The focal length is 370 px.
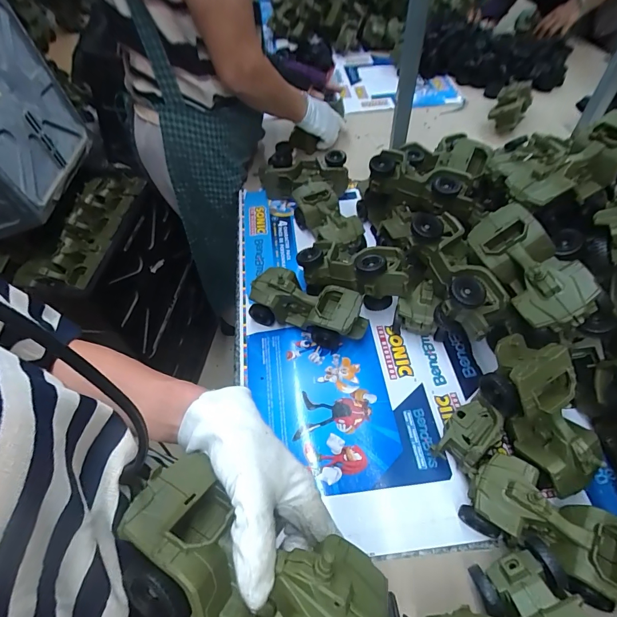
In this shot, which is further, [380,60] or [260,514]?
[380,60]

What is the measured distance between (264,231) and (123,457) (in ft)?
1.815

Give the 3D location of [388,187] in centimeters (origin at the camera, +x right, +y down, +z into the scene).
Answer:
(14.2, -21.3, 66.0)

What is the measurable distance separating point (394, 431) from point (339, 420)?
76 millimetres

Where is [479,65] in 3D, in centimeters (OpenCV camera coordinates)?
(51.0, -72.6, 111.8)

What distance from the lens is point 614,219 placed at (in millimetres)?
384

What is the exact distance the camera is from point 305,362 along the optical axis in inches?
22.98

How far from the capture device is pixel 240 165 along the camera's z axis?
0.797 m

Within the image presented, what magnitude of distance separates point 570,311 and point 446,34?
3.585 ft

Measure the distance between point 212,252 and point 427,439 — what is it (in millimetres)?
670

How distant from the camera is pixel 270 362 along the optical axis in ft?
1.934

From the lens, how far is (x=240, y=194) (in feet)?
2.681

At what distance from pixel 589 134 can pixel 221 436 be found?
1.894ft

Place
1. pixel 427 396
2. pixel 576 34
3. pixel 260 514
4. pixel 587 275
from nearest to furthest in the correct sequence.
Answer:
pixel 260 514 → pixel 587 275 → pixel 427 396 → pixel 576 34

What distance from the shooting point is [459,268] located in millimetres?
499

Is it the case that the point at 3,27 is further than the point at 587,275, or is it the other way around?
the point at 3,27

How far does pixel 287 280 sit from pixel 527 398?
1.158ft

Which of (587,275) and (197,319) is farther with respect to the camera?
(197,319)

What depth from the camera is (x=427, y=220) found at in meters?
0.535

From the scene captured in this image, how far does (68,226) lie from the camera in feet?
2.857

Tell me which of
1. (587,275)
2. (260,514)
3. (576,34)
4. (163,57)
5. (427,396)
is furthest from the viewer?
(576,34)

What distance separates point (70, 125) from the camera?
2.958 ft

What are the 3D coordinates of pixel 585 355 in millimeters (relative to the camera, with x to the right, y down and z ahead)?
(341, 57, 461)
